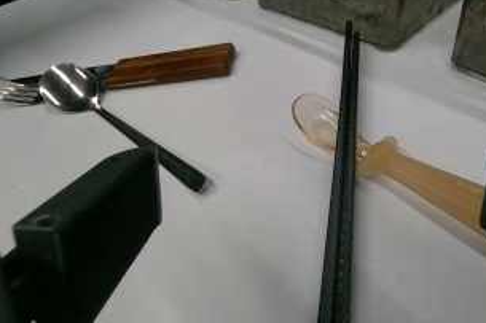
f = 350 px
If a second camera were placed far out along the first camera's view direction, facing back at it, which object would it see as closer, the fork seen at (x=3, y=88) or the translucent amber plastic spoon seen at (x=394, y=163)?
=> the fork
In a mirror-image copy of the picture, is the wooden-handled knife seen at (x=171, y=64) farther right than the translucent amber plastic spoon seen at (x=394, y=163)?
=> yes
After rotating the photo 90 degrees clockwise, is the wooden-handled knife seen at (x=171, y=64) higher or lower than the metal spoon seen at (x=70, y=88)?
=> lower
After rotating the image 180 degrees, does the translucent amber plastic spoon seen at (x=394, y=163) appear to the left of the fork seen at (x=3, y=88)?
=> yes
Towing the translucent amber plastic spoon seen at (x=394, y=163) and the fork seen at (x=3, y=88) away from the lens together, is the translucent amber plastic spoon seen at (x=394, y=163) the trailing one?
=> yes
